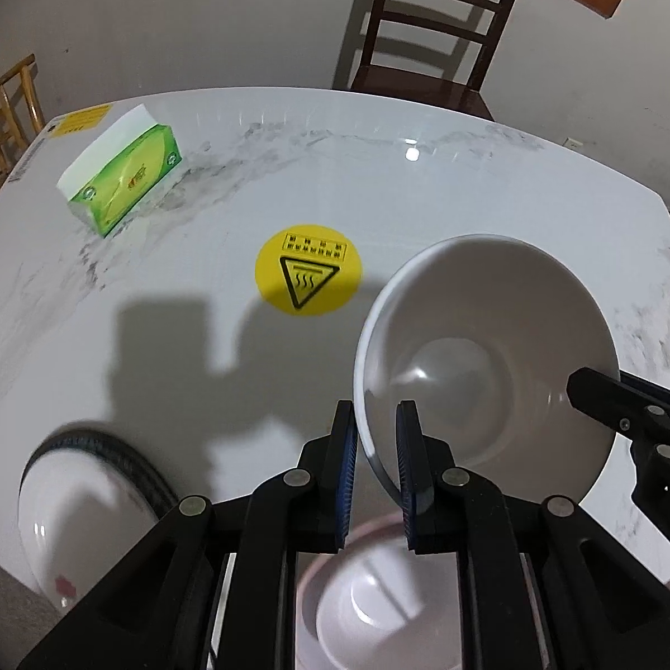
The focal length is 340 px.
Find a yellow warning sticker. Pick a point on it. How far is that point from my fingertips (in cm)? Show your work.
Where the fingertips would meet: pixel (377, 412), depth ≈ 13.1 cm
Yellow warning sticker: pixel (307, 267), depth ≈ 30.7 cm
Forward = object depth - fingertip depth = 30.7 - 13.1 = 17.6 cm
Right of the fingertips ≈ -6.5 cm
Down from the fingertips ≈ -8.6 cm
Distance = sqrt(forward^2 + right^2 + down^2) = sqrt(17.6^2 + (-6.5)^2 + (-8.6)^2) = 20.6 cm
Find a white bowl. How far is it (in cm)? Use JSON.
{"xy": [480, 330], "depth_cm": 16.5}
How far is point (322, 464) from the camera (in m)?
0.087
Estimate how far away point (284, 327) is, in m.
0.282
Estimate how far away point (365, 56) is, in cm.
71.1
